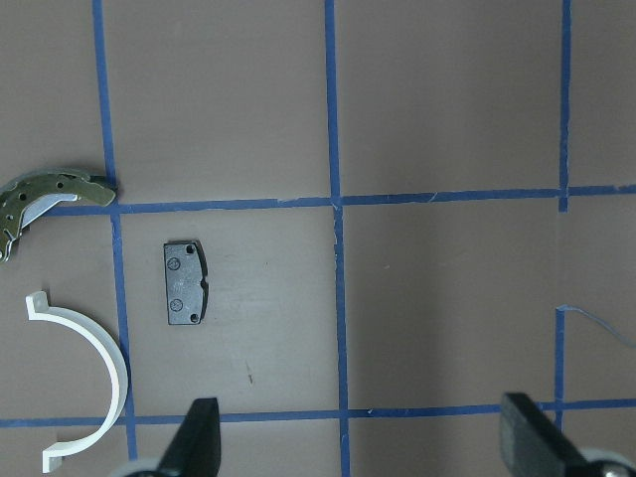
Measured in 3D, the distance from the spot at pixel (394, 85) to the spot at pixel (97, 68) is 31.0 cm.
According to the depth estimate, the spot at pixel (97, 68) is 48.1 cm from the camera.
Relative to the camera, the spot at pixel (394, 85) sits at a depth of 48.1 cm.
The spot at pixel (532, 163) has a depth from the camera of 48.8 cm.
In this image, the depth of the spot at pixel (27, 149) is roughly 49.0 cm.
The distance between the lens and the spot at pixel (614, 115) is 48.3 cm.
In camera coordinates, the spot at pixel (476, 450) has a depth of 52.2 cm.
